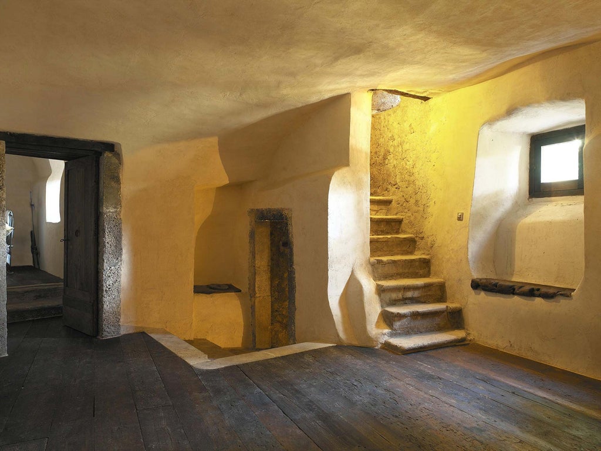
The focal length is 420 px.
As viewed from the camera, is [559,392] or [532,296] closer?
[559,392]

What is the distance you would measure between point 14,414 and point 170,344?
149 cm

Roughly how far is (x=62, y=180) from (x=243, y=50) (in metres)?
4.97

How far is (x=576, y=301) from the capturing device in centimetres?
297

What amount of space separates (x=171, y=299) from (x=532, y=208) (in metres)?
3.70

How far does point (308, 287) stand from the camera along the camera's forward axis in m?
4.08

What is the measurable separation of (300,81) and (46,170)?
592cm

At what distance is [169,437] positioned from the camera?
6.89 ft

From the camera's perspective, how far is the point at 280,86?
11.4 feet

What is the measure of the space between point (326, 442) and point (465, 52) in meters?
2.65

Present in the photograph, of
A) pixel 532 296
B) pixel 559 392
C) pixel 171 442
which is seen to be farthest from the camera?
pixel 532 296

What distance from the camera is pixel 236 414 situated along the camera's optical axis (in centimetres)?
235

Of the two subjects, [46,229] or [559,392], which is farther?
[46,229]

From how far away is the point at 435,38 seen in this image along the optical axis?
2658 mm

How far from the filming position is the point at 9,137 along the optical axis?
356cm

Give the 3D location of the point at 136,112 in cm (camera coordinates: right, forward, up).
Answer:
(-142, 360, 98)

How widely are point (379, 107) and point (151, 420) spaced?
3301mm

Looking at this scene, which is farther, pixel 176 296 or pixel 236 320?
pixel 236 320

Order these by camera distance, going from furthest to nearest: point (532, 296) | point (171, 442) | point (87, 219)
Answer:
point (87, 219)
point (532, 296)
point (171, 442)

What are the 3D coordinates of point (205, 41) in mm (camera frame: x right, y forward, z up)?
(-596, 2598, 1150)

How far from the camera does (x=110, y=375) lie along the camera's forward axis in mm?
2996

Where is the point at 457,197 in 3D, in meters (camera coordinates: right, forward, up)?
(1.49, 3.94, 0.26)

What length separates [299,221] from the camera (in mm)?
4223
